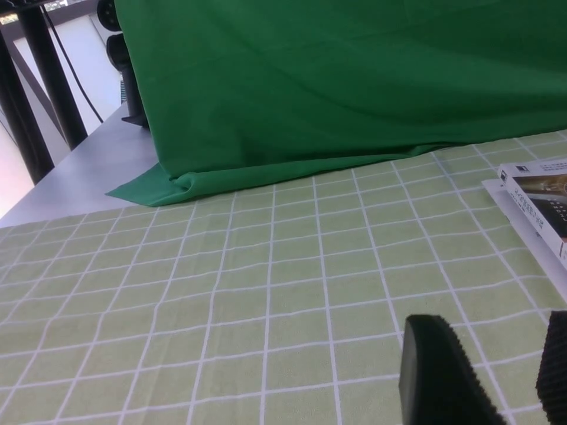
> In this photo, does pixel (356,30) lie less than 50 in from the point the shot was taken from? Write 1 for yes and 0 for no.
1
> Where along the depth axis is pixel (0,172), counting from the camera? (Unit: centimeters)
189.2 cm.
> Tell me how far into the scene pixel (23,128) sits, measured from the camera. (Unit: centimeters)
104.9 cm.
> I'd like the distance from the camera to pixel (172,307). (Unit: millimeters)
480 mm.
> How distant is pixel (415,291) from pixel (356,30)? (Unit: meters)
0.323 m.
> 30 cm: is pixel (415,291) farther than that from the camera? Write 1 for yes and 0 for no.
1
